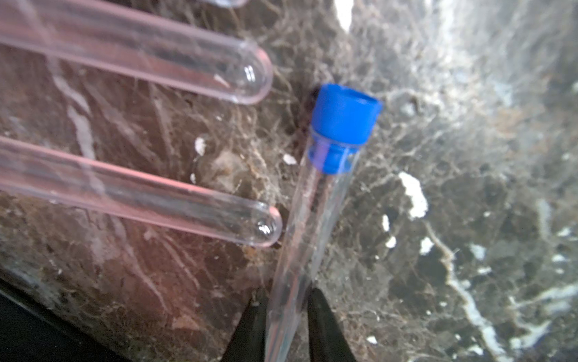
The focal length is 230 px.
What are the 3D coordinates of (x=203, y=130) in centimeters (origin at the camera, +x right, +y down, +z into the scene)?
(-2.7, -1.5, 7.1)

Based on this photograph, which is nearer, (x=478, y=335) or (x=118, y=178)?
(x=118, y=178)

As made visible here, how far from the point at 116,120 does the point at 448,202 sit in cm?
11.2

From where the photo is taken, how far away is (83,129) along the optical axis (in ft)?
0.24

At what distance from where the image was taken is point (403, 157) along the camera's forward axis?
73mm

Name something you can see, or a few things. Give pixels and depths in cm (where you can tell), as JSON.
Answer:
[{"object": "blue stopper", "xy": [343, 115]}, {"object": "open tubes", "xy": [122, 46], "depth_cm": 6.0}, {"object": "plugged tube", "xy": [311, 218], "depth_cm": 7.9}]

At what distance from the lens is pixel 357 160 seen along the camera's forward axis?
7.4cm

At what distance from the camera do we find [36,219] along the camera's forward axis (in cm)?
9.1

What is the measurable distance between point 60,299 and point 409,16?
182 mm

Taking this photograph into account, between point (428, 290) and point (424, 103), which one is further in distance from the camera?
point (428, 290)

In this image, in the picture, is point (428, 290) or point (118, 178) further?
point (428, 290)

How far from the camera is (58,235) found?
0.10m

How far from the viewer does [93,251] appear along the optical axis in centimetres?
9.8

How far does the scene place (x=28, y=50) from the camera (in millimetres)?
61

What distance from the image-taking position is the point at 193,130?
0.07m

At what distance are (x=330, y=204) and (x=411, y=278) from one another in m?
0.05

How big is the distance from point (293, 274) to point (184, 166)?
5.7cm

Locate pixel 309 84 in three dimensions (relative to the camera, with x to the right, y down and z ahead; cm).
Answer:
(0.6, -2.6, 6.4)
